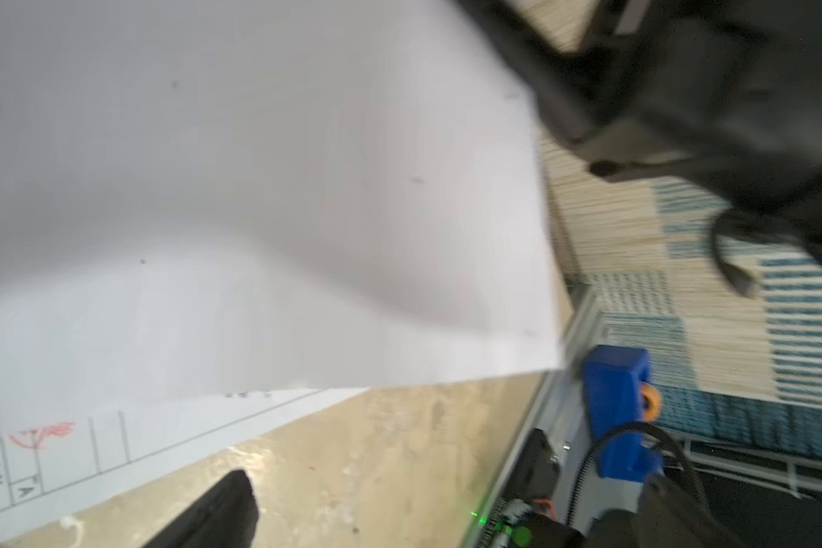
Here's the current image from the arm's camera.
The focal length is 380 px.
Prompt: Would you say the blue block seen at column 617, row 367 is left or right of the gripper?
A. right
B. left
Response: A

Prompt: From where this photo was taken, how far away is the blue block seen at column 617, row 367?
A. 45.0 cm
B. 27.1 cm
Response: A

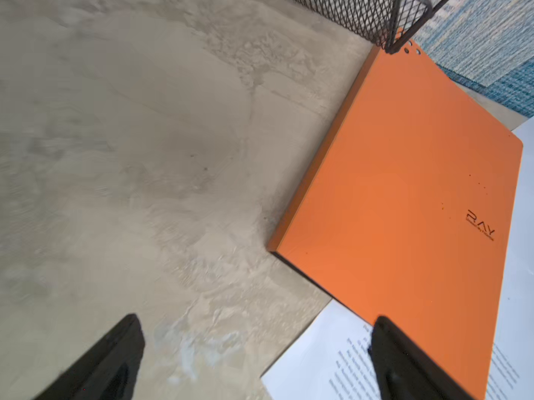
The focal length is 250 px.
Prompt: Would you say the folder seen at column 392, row 229 is left or right of the gripper?
A. right
B. left
Response: A

Prompt: From where this photo was taken, how far away is the folder seen at column 392, row 229?
A. 52.5 cm
B. 24.3 cm
C. 113.6 cm
Response: B

